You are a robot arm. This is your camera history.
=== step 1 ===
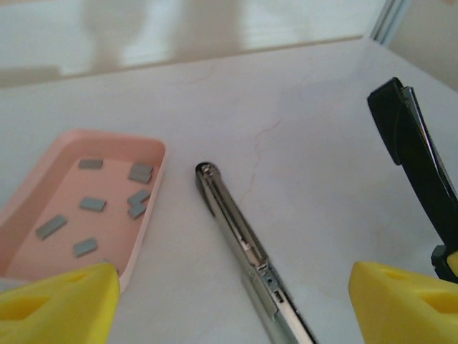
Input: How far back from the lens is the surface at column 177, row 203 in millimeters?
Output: About 334 millimeters.
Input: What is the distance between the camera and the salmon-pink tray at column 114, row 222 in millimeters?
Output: Roughly 307 millimeters from the viewpoint.
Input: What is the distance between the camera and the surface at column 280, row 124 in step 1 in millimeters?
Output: The camera is 450 millimeters from the surface at column 280, row 124 in step 1.
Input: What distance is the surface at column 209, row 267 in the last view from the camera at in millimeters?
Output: It's 287 millimeters away.
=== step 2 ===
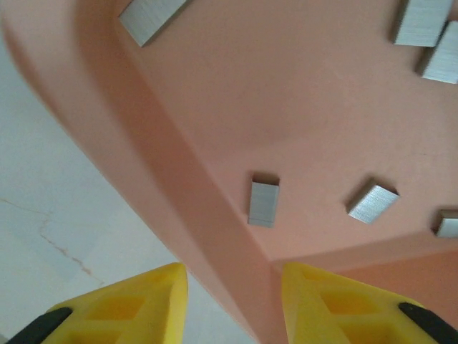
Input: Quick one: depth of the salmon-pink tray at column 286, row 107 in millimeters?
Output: I'd say 110 millimeters.
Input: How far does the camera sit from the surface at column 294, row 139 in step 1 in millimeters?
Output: The surface at column 294, row 139 in step 1 sits about 429 millimeters away.
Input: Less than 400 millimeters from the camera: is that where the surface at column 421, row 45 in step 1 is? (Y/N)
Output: N
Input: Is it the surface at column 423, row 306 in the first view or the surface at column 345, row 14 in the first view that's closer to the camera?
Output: The surface at column 423, row 306 in the first view sits closer.
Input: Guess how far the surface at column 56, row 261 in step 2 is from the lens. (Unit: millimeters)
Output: It's about 210 millimeters away.
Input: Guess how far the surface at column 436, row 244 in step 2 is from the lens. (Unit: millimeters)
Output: I'd estimate 135 millimeters.
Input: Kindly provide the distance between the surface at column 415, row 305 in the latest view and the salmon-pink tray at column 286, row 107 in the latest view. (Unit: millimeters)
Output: About 75 millimeters.
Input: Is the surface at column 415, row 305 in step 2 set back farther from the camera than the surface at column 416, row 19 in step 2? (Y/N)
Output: N
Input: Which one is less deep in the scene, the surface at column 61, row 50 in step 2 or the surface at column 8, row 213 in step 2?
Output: The surface at column 61, row 50 in step 2 is closer.
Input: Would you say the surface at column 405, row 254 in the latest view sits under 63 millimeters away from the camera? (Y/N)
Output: N
